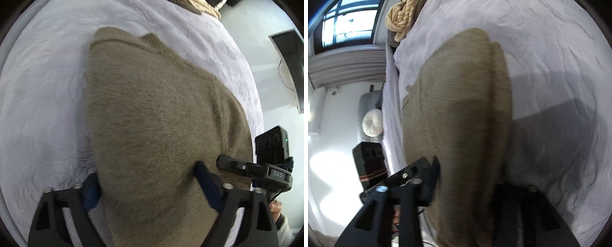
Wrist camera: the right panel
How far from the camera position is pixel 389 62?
0.458 m

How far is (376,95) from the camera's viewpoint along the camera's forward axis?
136.2cm

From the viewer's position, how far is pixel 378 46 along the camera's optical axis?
1.018 metres

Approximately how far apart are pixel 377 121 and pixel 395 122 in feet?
3.300

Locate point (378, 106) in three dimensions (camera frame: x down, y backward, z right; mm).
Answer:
(-307, -1289, -1072)

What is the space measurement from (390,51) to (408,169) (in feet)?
2.200

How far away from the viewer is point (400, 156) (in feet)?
1.480

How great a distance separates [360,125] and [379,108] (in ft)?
1.268

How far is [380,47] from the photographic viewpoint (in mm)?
1039

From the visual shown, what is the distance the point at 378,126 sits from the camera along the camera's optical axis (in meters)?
1.162

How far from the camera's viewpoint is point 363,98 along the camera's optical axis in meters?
1.349

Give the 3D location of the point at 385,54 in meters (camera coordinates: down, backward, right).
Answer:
(-1.078, -1.187, -1.045)

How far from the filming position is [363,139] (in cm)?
118.4

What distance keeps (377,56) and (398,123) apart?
5.141 feet

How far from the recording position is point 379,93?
138.4cm

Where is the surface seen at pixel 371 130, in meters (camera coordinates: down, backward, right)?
(0.009, -1.134, -1.039)
